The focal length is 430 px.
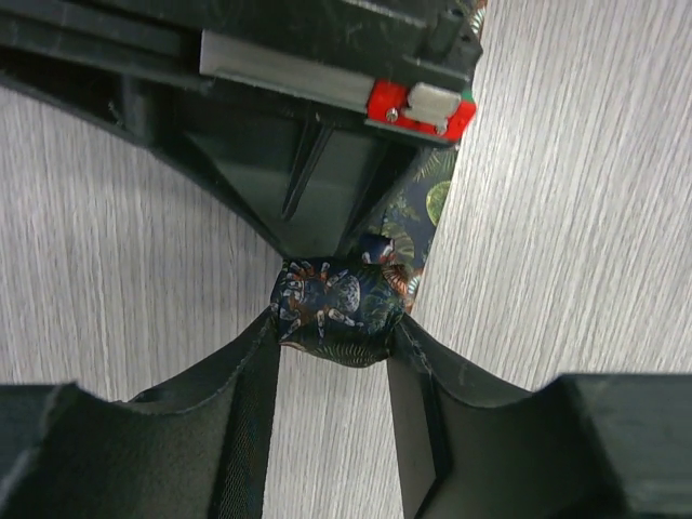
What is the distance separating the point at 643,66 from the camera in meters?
0.15

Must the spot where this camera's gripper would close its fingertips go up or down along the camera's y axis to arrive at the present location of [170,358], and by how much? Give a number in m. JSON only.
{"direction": "down", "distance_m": 0.023}

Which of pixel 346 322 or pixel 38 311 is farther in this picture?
pixel 38 311

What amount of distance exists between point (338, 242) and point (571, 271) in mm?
105

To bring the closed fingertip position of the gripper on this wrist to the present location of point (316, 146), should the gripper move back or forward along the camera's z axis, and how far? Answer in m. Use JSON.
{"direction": "back", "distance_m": 0.047}

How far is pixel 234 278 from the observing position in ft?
0.56

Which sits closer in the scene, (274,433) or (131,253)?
(131,253)

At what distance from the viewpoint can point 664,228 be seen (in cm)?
17.2

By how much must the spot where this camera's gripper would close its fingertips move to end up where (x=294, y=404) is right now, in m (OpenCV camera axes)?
(-0.020, 0.045, 0.039)

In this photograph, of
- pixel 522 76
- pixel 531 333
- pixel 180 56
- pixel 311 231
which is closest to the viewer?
pixel 180 56

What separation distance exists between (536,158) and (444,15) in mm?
109

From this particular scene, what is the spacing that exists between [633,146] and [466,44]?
12.3 cm

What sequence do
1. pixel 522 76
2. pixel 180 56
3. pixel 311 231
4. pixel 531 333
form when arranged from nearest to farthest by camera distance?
pixel 180 56 < pixel 311 231 < pixel 522 76 < pixel 531 333

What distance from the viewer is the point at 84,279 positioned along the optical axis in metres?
0.17

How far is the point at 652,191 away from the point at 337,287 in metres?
0.13

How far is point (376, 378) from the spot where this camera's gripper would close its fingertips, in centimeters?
5.2

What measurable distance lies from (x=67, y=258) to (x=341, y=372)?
0.391ft

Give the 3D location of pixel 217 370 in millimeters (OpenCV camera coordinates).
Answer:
(-27, 23, 89)

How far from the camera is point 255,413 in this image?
0.09 meters

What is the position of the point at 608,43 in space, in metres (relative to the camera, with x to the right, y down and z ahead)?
(0.093, -0.078, 0.150)

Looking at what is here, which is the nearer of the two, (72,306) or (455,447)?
(455,447)

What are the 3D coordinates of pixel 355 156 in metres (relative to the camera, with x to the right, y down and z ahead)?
(0.002, -0.027, 0.109)

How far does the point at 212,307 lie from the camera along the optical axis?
173 millimetres

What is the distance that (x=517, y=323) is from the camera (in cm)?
18.2

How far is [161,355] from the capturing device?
0.18 m

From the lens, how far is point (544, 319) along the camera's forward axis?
182 mm

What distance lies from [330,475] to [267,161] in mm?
158
